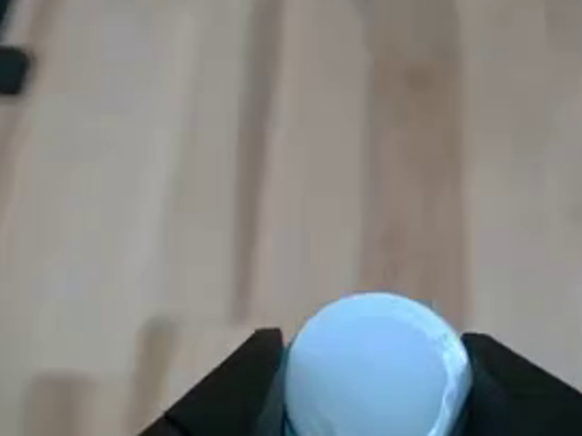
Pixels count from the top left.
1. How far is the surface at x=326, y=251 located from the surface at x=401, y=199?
Roughly 4.2 centimeters.
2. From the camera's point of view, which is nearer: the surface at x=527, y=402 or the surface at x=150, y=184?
The surface at x=527, y=402.
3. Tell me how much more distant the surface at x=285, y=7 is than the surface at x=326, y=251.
Roughly 6.4 centimeters.
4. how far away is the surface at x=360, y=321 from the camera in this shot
Roughly 10.0 centimeters.
